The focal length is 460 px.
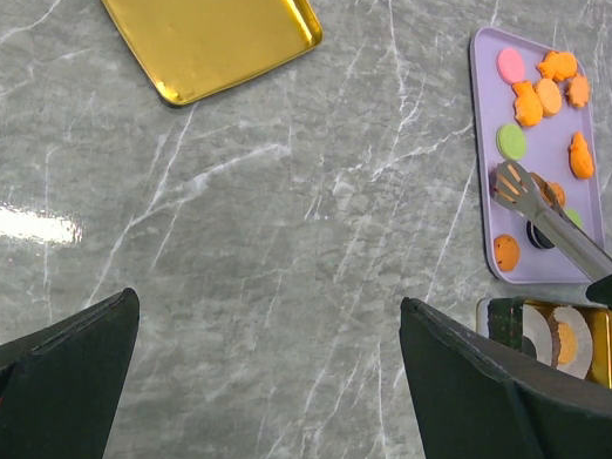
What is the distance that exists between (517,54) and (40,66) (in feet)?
1.757

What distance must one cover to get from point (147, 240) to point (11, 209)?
0.305 feet

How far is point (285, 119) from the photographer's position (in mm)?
422

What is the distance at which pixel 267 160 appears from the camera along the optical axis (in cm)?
40.6

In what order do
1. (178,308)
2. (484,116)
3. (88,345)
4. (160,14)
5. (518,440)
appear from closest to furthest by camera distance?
1. (518,440)
2. (88,345)
3. (178,308)
4. (160,14)
5. (484,116)

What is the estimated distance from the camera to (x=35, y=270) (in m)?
0.305

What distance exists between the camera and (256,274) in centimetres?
38.4

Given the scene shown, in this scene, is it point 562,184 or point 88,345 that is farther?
point 562,184

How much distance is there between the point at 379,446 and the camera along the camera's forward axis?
1.371 ft

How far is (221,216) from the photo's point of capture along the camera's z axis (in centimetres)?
37.7

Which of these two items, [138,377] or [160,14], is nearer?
[138,377]

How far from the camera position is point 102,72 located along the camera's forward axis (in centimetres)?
34.8

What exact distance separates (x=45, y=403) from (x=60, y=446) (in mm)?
13

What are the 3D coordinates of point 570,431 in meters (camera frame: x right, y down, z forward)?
(0.035, 0.027, 0.061)

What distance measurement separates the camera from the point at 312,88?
17.36 inches

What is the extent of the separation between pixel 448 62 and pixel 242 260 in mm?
344

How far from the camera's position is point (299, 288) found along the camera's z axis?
1.320ft

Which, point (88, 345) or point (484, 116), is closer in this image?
point (88, 345)

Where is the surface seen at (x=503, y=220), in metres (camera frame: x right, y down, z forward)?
(0.228, -0.010, 0.541)

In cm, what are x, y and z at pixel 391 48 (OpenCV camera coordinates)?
(9.0, -19.1, 49.9)

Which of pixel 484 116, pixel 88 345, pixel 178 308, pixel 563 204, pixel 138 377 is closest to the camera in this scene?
pixel 88 345

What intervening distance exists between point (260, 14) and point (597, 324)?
0.512 m

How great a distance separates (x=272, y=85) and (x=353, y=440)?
32.9 centimetres
